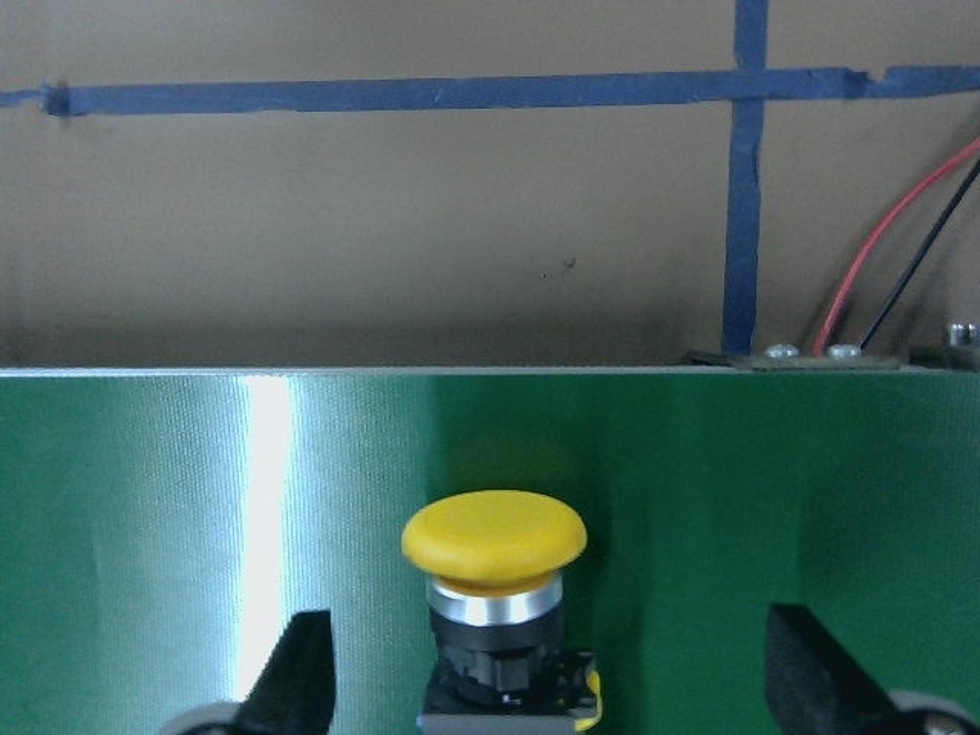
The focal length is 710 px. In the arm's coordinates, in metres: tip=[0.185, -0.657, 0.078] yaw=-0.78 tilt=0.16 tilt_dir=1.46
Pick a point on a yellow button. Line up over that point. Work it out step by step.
Yellow button: at (487, 536)
Going straight down, the gripper lands at: (545, 623)
Offset right in the picture ≈ -0.011 m
Offset up in the picture ≈ 0.021 m
Picture right, in the arm's axes = (cos(yaw), sin(yaw)) = (cos(-0.78), sin(-0.78)) = (0.711, -0.703)
Picture up, in the arm's axes = (-sin(yaw), cos(yaw)) = (0.703, 0.711)
Move = offset right * picture right + offset up * picture up = -0.011 * (0.711, -0.703) + 0.021 * (0.703, 0.711) = (0.007, 0.023) m
Target = tip + move = (0.185, -0.657) + (0.007, 0.023) = (0.192, -0.634) m
Distance to move = sqrt(0.007^2 + 0.023^2) = 0.024 m
Lined up before moving (within 0.02 m)? 0.024 >= 0.02, so no
